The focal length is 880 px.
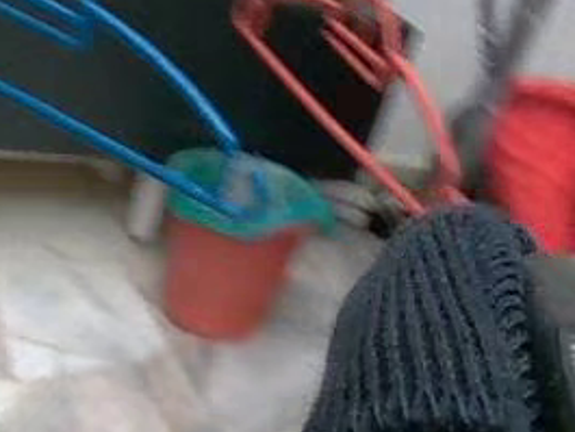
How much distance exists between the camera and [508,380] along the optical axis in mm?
65

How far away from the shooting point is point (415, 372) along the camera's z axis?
65mm

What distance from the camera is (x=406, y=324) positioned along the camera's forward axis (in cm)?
7.1

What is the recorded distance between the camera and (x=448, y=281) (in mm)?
77

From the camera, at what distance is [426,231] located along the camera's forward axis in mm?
87

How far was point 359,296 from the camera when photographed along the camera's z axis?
3.14 inches

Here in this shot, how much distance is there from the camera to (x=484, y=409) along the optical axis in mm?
61

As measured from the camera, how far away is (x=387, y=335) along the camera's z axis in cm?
7.0
